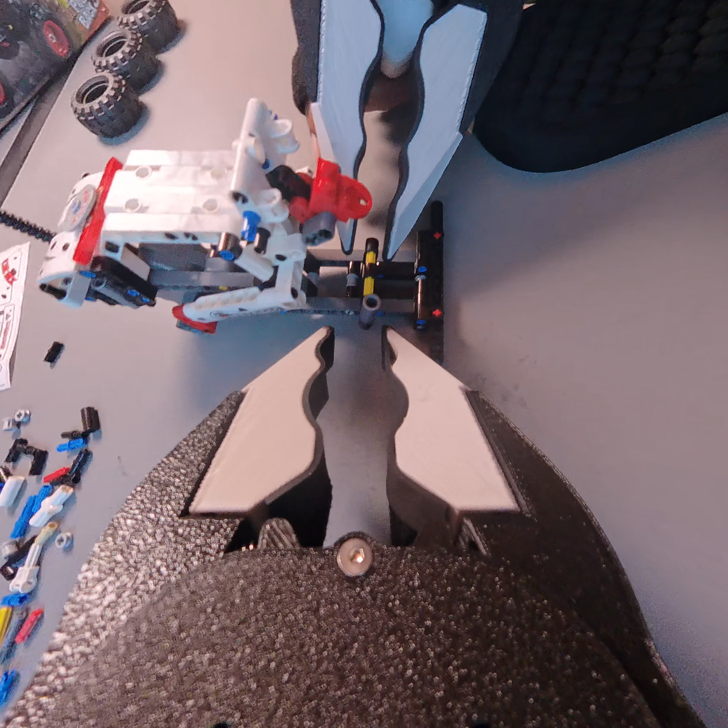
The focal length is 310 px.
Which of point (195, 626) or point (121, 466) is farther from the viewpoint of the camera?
point (121, 466)

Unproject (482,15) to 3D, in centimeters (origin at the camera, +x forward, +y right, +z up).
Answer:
(12.4, 4.8, 14.2)

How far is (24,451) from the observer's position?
0.196 m

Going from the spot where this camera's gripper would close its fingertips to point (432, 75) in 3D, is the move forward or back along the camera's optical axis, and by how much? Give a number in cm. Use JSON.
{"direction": "back", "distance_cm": 2.1}

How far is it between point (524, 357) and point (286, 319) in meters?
0.139

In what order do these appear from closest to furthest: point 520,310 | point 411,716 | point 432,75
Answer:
point 411,716 < point 432,75 < point 520,310

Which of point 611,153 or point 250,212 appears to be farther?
point 611,153

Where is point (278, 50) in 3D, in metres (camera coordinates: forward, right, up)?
(0.274, -0.077, 0.282)

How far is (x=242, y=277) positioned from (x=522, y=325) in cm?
14.7

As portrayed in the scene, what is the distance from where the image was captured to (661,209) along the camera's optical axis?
0.167 metres

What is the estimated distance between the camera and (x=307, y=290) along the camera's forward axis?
0.572 feet

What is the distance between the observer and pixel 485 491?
2.64 inches

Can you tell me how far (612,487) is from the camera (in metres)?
0.136

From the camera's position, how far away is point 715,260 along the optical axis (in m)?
0.154

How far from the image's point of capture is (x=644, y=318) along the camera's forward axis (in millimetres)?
153

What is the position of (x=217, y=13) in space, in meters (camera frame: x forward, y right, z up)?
(0.310, -0.149, 0.357)

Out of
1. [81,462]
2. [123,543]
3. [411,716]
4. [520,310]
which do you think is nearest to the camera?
[411,716]

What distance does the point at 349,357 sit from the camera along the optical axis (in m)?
0.178

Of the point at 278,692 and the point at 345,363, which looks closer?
the point at 278,692

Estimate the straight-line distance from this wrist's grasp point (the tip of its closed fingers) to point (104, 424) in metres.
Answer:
0.181

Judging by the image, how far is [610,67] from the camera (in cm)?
17.6

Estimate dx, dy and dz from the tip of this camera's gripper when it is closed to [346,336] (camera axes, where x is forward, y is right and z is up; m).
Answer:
(0.030, -0.010, 0.002)

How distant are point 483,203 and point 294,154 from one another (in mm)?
147

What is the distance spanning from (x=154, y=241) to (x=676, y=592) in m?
0.251

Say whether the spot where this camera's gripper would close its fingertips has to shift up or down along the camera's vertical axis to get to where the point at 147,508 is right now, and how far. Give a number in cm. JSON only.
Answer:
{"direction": "down", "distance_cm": 4.4}

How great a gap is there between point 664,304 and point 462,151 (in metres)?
0.150

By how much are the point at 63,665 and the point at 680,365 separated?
221 mm
